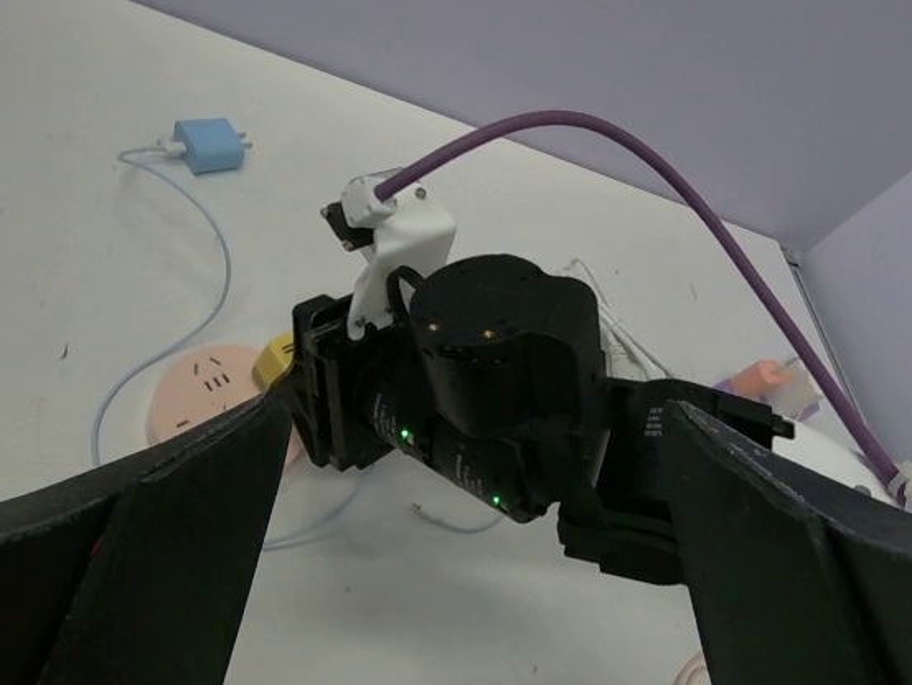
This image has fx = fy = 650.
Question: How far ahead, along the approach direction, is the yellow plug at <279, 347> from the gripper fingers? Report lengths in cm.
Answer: 19.6

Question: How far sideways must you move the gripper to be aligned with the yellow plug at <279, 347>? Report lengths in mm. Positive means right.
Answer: -150

